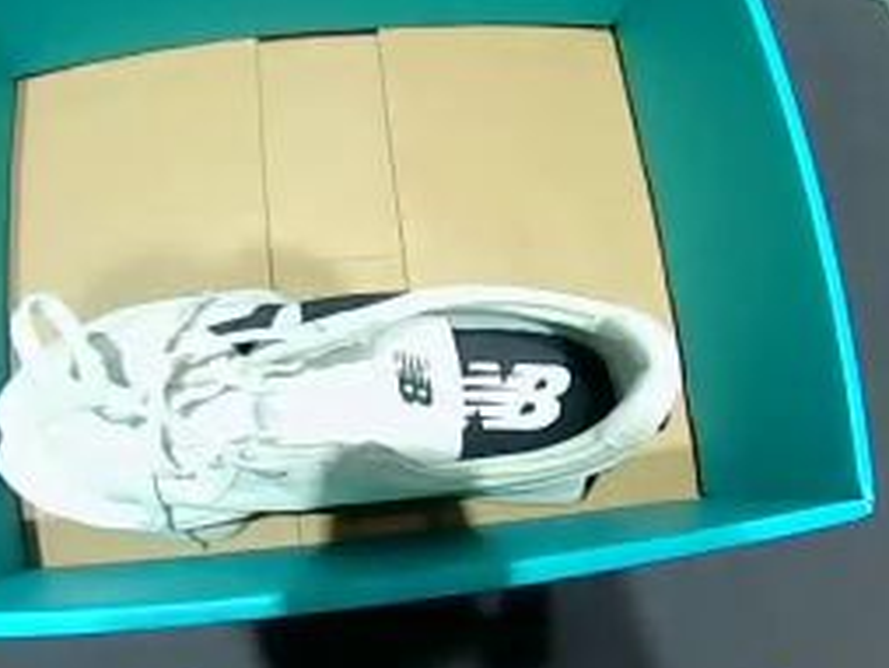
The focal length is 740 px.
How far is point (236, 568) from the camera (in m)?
0.284
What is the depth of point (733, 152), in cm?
30.8
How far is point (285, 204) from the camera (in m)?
0.357
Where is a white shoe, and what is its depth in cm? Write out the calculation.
Position in the image: (334, 407)
Edge pixels: (334, 307), (337, 510)
Size in the image = sqrt((337 - 334)^2 + (510 - 307)^2) = 203 px
Real size ≈ 7.5 cm
Distance from the camera = focal length * real size / size in the image = 740 * 7.5 / 203 = 27.3 cm
